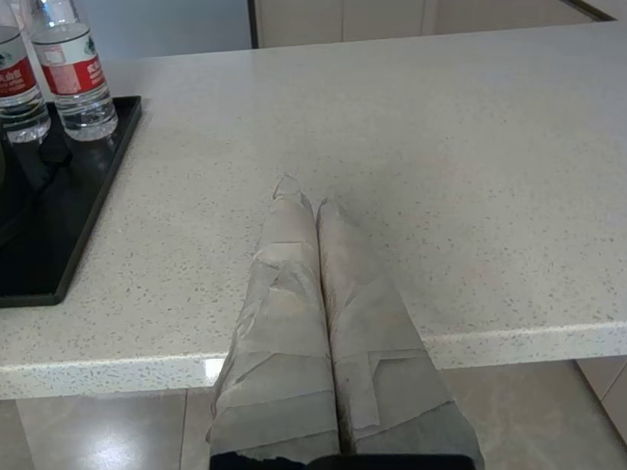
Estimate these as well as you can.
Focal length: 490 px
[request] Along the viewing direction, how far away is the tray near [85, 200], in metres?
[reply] The depth is 0.477 metres.
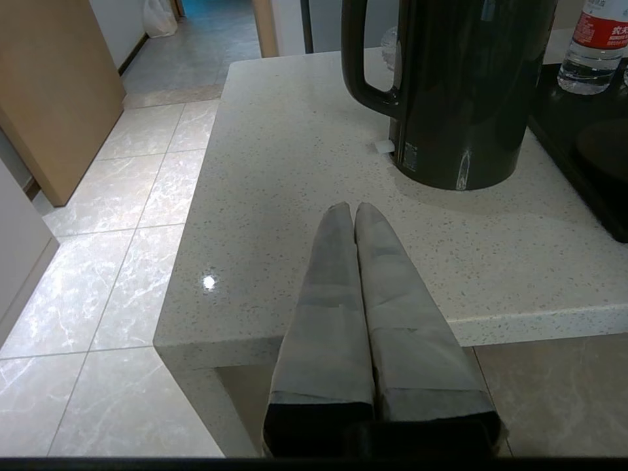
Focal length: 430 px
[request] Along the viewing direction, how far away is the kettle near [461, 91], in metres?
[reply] The depth is 0.382 metres.
